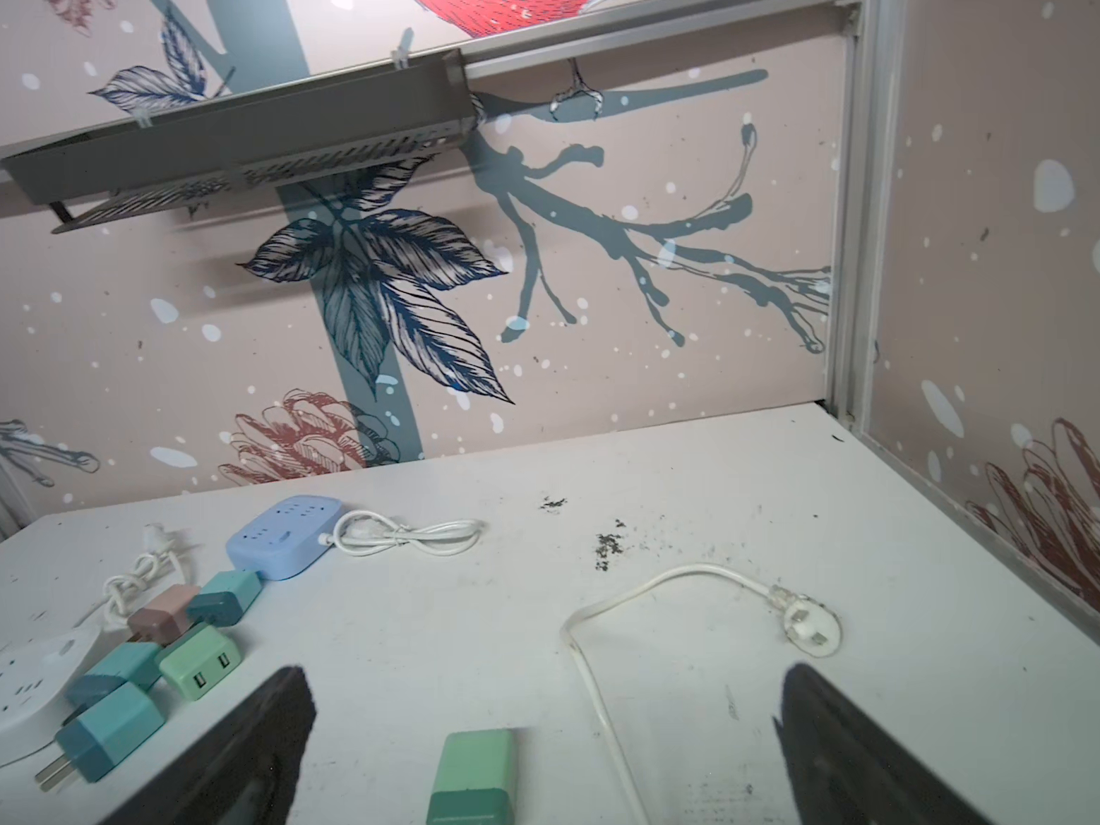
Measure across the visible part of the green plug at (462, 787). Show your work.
True size ≈ 4.5 cm
Endpoints: (433, 787), (517, 787)
Apparent size = 517 - 433 = 84 px
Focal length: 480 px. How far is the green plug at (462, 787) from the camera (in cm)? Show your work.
Distance = focal length · true size / apparent size = 480 · 4.5 / 84 = 25.7 cm
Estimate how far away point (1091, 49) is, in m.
0.284
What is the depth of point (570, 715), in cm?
30.2
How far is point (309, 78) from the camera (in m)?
0.478
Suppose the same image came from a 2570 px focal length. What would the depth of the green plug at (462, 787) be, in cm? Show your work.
Distance = focal length · true size / apparent size = 2570 · 4.5 / 84 = 137.7 cm
